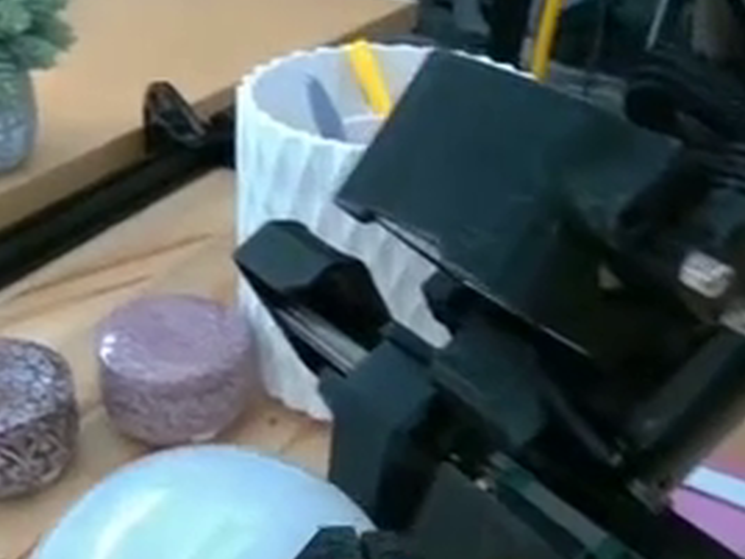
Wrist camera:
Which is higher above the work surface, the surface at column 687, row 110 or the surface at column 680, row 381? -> surface at column 687, row 110
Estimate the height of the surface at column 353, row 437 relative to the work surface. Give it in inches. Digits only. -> 4
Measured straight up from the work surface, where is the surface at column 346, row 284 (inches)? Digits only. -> 5
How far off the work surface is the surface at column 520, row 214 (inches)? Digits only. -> 7
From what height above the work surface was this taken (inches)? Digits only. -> 9
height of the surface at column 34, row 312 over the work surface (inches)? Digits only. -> 0
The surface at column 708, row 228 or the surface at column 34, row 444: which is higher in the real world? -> surface at column 708, row 228
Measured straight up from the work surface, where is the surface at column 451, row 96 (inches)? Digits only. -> 7
